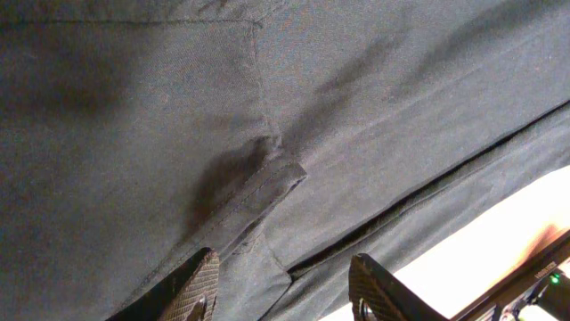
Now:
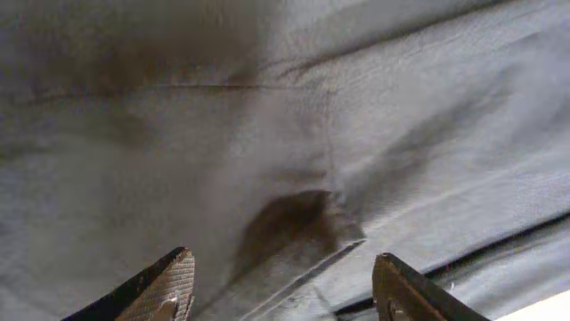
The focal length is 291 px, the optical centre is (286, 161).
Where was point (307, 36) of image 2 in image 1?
out of view
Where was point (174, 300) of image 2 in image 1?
on the gripper
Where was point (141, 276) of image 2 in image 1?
on the gripper
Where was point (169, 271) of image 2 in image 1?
on the gripper
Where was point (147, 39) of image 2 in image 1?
out of view
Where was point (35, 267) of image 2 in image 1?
out of view
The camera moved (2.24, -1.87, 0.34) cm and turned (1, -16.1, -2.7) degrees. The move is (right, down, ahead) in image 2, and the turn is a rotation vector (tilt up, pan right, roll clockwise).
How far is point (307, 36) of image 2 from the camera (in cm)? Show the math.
Same point in image 1: out of view, so can't triangulate
Estimated depth ~ 12.0 cm
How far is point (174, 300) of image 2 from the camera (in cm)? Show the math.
Same point in image 1: it moves with the camera, so can't triangulate
Estimated depth ~ 8.2 cm
